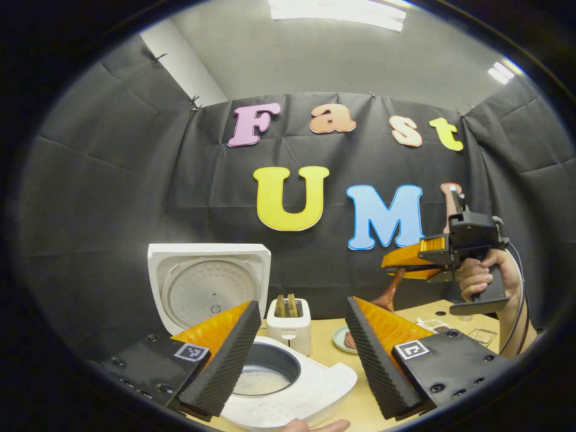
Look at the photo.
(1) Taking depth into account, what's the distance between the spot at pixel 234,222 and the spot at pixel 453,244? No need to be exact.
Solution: 0.83 meters.
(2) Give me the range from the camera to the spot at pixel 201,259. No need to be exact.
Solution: 0.30 meters.
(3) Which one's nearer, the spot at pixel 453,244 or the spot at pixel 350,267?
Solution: The spot at pixel 453,244.
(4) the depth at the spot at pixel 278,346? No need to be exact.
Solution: 0.34 meters.
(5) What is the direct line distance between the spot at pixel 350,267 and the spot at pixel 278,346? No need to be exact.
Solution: 0.54 meters.
